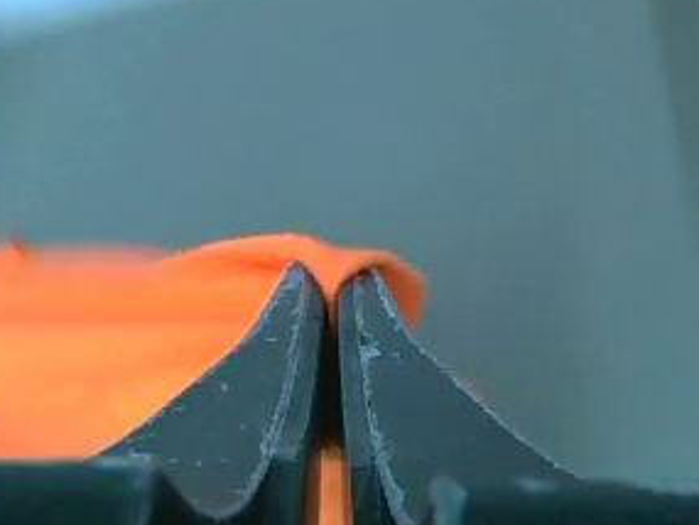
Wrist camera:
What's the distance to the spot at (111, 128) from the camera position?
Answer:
Approx. 708 mm
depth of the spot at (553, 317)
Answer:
Approx. 512 mm
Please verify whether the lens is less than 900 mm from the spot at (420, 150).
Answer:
Yes
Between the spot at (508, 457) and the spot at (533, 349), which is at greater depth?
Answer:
The spot at (533, 349)
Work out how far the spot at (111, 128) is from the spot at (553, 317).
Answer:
Approx. 368 mm
